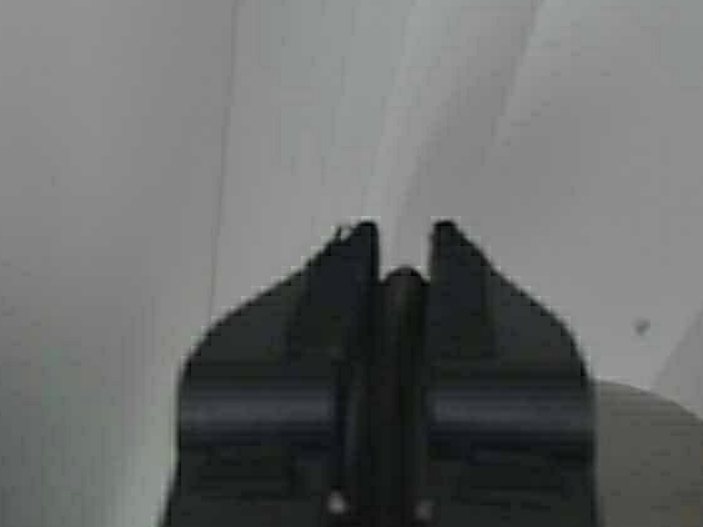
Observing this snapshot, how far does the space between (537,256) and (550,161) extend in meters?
0.064

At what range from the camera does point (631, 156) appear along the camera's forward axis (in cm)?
37.9

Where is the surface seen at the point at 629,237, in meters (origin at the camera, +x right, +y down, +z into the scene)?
(0.146, -0.013, 0.414)

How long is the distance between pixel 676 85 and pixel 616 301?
0.457 ft

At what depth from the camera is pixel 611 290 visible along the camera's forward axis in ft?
1.444

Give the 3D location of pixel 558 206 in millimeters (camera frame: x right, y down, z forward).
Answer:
(107, -29, 411)

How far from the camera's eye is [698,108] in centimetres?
35.3

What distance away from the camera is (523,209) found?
0.418 metres

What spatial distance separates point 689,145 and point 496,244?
4.53 inches

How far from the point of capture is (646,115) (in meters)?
0.362

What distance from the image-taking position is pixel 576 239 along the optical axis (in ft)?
1.386

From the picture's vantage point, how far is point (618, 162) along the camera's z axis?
38.4cm

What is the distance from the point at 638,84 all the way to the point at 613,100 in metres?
0.013

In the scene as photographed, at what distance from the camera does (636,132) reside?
370mm

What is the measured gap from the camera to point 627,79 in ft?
1.153

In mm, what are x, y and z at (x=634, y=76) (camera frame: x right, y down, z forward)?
(126, -83, 349)
